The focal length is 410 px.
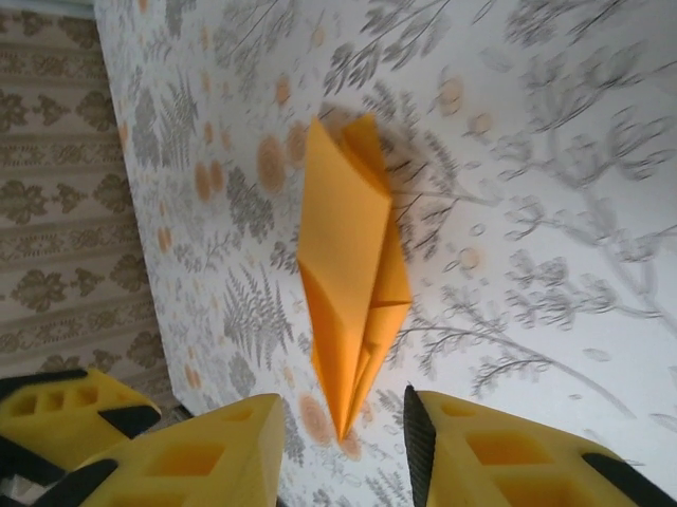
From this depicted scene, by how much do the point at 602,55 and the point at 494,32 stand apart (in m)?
0.04

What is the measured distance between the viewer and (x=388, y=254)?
0.21m

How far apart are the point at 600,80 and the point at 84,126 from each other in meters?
0.78

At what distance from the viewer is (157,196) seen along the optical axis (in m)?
0.57

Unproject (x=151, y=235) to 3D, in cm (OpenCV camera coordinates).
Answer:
(-29.2, -2.8, 63.3)

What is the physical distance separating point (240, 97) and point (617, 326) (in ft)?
0.94

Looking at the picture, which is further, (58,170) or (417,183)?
(58,170)

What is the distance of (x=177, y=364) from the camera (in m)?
0.67

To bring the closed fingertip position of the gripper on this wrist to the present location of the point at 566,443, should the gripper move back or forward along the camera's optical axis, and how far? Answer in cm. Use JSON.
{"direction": "back", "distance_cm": 2.7}

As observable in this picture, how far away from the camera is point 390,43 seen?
18.8 cm

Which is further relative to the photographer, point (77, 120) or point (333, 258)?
point (77, 120)

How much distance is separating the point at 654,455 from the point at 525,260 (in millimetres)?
74

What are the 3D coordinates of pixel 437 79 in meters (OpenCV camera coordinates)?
(0.040, -0.073, 0.172)

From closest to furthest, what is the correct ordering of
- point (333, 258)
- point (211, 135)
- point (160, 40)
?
1. point (333, 258)
2. point (211, 135)
3. point (160, 40)

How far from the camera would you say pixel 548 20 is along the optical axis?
0.13 meters

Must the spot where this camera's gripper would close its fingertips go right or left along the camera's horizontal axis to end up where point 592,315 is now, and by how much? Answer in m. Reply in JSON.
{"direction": "right", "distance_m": 0.084}

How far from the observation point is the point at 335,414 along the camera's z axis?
0.876 ft

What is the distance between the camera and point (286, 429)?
364mm

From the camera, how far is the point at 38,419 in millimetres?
174

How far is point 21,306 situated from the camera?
0.64m

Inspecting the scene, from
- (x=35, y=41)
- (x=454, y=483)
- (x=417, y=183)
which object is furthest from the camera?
(x=35, y=41)

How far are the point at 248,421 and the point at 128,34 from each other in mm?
614

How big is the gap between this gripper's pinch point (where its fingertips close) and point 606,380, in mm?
101

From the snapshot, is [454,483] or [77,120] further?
[77,120]

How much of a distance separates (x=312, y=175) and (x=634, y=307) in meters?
0.17

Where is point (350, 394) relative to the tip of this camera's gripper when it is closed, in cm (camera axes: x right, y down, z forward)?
(0.4, 5.0, 15.5)

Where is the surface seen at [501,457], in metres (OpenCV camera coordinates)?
(0.029, 0.037, 0.073)
